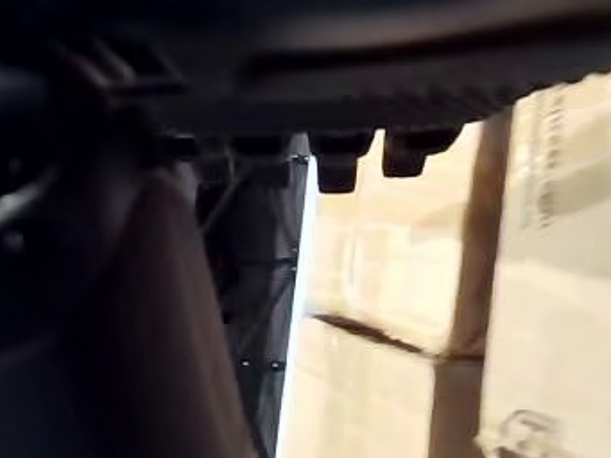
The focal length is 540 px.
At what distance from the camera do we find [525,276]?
193 mm

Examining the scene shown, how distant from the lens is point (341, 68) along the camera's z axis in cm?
5.8

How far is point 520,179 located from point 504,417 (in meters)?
0.084

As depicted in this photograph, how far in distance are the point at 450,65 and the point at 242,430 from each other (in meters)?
0.054

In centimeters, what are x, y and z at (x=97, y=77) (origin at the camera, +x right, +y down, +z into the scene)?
(-2.1, -1.5, 5.2)

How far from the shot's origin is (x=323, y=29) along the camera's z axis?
0.170 ft

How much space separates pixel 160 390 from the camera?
56mm

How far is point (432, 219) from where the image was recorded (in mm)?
231

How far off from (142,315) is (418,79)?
0.039m

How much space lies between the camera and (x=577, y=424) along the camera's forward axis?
0.171 meters

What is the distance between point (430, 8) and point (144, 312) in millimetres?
39

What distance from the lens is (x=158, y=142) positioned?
0.212ft

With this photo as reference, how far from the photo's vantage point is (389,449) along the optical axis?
0.233 metres

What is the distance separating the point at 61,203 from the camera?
4.5 centimetres

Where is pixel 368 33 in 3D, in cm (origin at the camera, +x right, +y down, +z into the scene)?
(0.6, -1.8, 5.2)

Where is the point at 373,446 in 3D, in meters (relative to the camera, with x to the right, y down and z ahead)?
(0.030, 0.097, 0.241)

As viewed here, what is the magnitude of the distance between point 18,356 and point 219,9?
0.116ft
